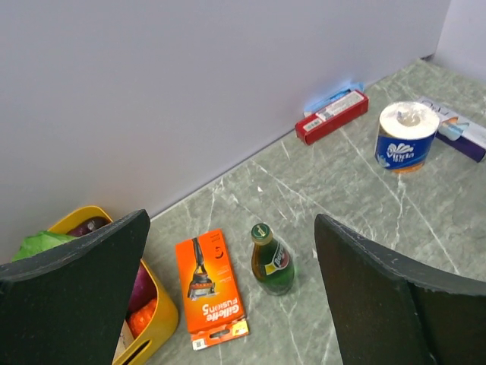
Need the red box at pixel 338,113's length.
approx. 19.3 centimeters
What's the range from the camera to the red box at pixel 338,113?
approx. 70.7 centimeters
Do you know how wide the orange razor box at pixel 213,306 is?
approx. 10.0 centimeters
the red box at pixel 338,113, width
approx. 6.1 centimeters
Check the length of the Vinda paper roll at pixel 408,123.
approx. 14.2 centimeters
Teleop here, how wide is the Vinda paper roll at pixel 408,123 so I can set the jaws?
approx. 10.1 centimeters
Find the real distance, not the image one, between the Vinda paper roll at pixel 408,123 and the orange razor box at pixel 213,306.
approx. 49.6 centimeters
